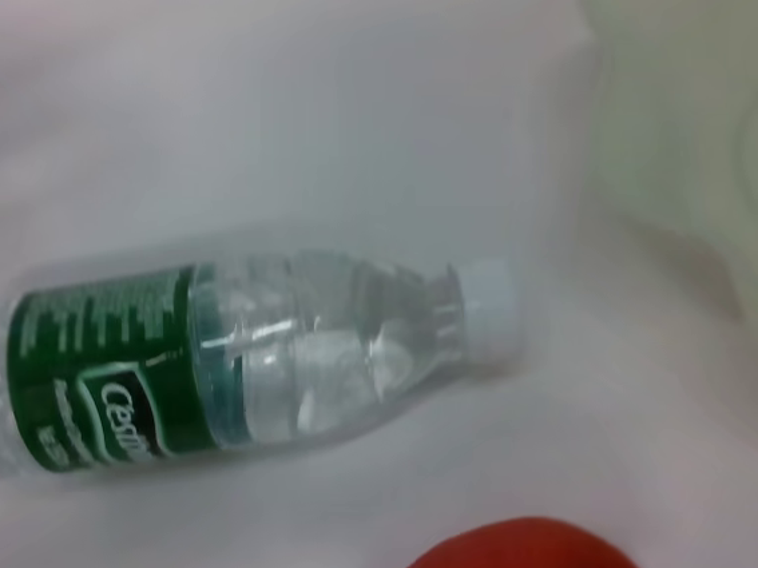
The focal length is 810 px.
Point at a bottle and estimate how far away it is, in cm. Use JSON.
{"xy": [254, 350], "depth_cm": 23.1}
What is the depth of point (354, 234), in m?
0.297
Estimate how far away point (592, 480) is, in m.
0.253
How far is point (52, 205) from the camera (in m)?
0.321
